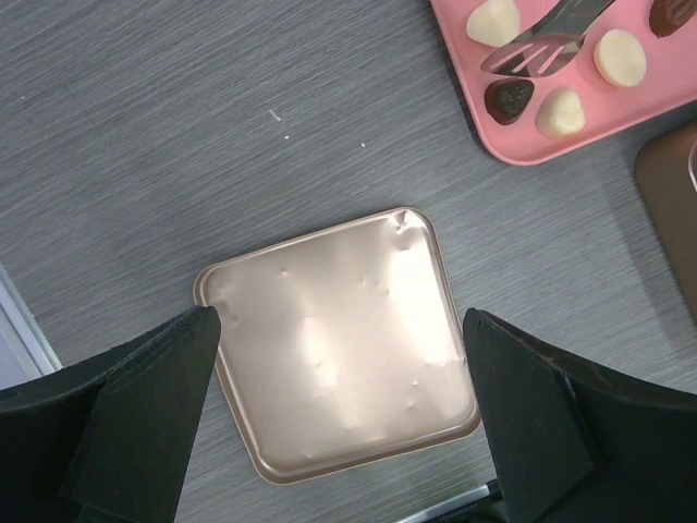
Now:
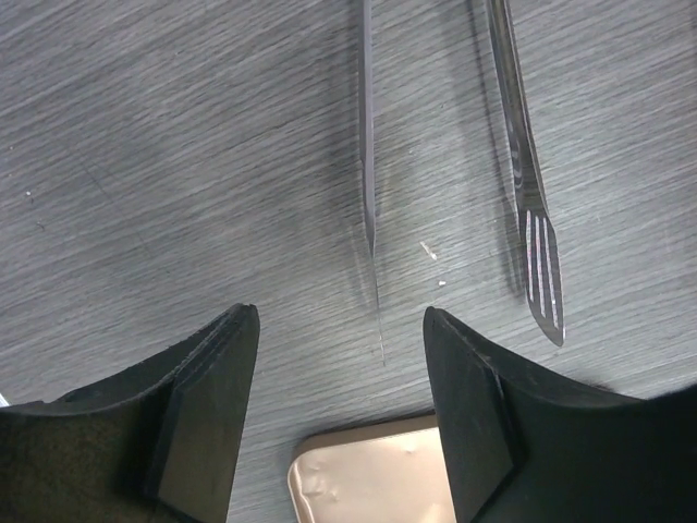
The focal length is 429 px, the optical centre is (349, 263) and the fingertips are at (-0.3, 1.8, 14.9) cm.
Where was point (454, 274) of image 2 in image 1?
[293, 130]
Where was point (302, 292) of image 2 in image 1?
[197, 152]
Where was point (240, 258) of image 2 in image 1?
[156, 131]
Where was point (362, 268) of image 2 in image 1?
[234, 131]
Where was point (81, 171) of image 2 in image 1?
[56, 81]
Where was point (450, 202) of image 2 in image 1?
[283, 81]
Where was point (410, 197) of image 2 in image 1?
[258, 81]
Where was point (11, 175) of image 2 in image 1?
[12, 87]
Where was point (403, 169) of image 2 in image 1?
[251, 63]
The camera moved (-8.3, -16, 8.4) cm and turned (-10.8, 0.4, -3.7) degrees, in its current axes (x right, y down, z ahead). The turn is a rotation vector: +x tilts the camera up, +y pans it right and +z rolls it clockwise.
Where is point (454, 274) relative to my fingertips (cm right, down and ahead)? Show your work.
Same point in image 1: (293, 130)
Lens distortion: small
Corrected for the turn = (293, 130) rotated by (10.8, -0.4, 3.7) degrees = (297, 31)
Disparity in y = 31 − 274 = -243 px
Pixels from centre = 31 − 263 = -232 px
Depth = (focal length × move down − pixels from centre × move ahead) / disparity = (429 × (-16) − (-232) × 8.4) / (-243) = (-6864 − (-1948.8)) / (-243) = -4915.2 / (-243) = 20.2 cm
Right of the camera = (x − centre x) × depth / focal length = (454 − 349) × 20.2 / 429 = 4.9 cm
Down from the camera = (y − centre y) × depth / focal length = (274 − 263) × 20.2 / 429 = 0.5 cm
Offset = (right, down, depth) − fingertips = (4.9, 0.5, 20.2) − (-0.3, 1.8, 14.9) = (5.2, -1.3, 5.3) cm
Between the fingers? no
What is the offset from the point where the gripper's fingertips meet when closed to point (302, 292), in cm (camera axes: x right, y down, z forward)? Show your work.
Same point in image 1: (197, 152)
Lens distortion: small
Corrected for the turn = (197, 152) rotated by (10.8, -0.4, 3.7) degrees = (193, 49)
Disparity in y = 49 − 292 = -243 px
Pixels from centre = 49 − 263 = -214 px
Depth = (focal length × move down − pixels from centre × move ahead) / disparity = (429 × (-16) − (-214) × 8.4) / (-243) = (-6864 − (-1797.6)) / (-243) = -5066.4 / (-243) = 20.8 cm
Right of the camera = (x − centre x) × depth / focal length = (302 − 349) × 20.8 / 429 = -2.3 cm
Down from the camera = (y − centre y) × depth / focal length = (292 − 263) × 20.8 / 429 = 1.4 cm
Offset = (right, down, depth) − fingertips = (-2.3, 1.4, 20.8) − (-0.3, 1.8, 14.9) = (-2.0, -0.4, 5.9) cm
Between the fingers? no
